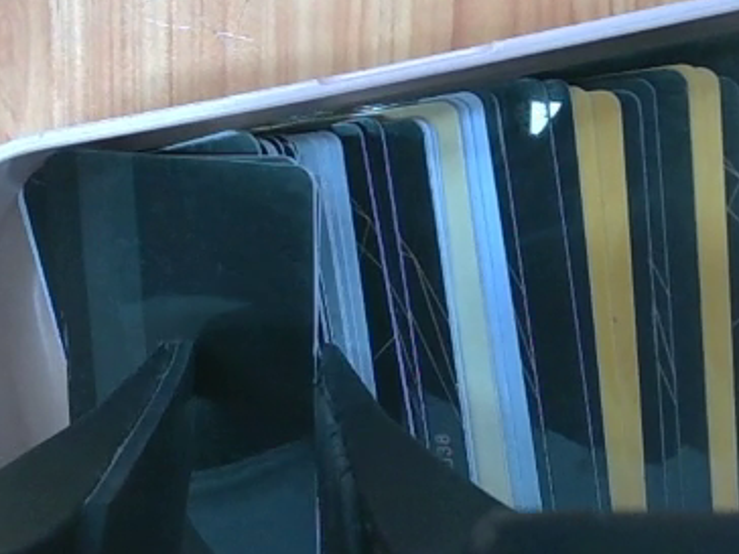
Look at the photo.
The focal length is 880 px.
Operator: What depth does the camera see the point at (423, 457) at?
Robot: 9.7 cm.
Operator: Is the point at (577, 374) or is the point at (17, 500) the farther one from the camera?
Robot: The point at (577, 374).
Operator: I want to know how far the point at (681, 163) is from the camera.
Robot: 14.3 cm.
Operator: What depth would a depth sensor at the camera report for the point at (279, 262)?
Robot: 14.1 cm.
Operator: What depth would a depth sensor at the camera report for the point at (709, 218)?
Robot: 14.5 cm.
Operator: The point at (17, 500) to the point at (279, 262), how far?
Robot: 6.8 cm.
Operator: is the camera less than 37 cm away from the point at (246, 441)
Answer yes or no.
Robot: Yes.
